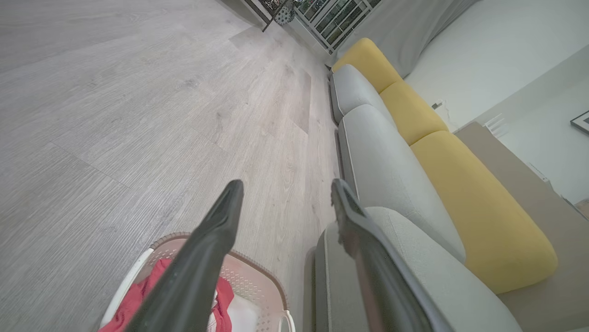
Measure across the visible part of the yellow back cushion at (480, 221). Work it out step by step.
Actual size ≈ 111.7 cm
Endpoints: (414, 143), (533, 283)
Size in pixels = √((533 − 414)² + (283 − 143)²) = 184 px
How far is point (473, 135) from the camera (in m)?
1.835
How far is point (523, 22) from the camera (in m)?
2.139
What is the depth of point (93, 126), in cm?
53.5
